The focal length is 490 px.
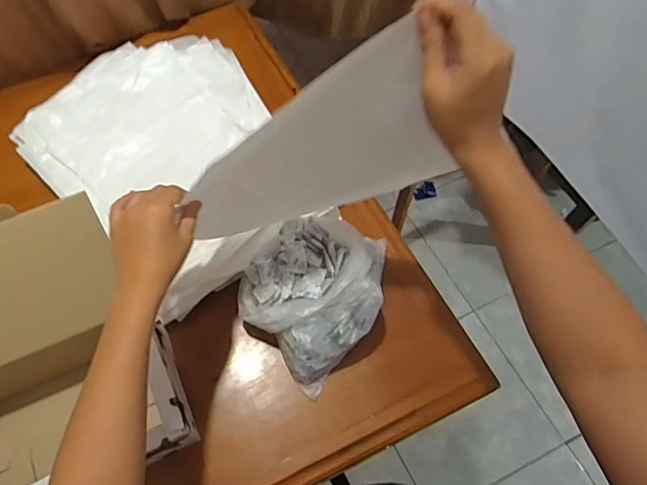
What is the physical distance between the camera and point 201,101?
74.6cm

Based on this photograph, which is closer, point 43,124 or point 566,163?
point 43,124

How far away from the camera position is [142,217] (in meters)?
0.425

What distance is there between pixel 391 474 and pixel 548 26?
1.012m

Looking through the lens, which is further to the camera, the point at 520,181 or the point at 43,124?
the point at 43,124

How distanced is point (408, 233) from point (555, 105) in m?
0.791

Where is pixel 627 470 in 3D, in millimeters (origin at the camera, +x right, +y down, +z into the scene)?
(185, 142, 322)

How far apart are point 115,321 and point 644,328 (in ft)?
1.285

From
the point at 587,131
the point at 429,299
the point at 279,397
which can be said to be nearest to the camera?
the point at 279,397

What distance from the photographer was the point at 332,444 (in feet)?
1.891

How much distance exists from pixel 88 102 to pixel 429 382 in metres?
0.629

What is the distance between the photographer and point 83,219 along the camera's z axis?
49.5 cm

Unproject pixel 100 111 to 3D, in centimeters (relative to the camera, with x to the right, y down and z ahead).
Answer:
(-34.2, -19.7, 71.8)

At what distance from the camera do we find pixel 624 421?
33.4 cm

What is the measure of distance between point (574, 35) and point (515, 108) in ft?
0.489

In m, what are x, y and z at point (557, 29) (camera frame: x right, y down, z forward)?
(0.327, -0.301, 0.755)

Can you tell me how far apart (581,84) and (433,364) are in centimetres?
46.3

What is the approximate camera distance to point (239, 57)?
2.784 ft

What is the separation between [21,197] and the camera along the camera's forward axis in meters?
0.708

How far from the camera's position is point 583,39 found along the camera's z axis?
2.401 feet

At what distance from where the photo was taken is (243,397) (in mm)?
593

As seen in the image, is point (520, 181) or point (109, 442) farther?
point (520, 181)

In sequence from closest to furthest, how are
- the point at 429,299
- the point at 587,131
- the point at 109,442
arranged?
the point at 109,442 → the point at 429,299 → the point at 587,131
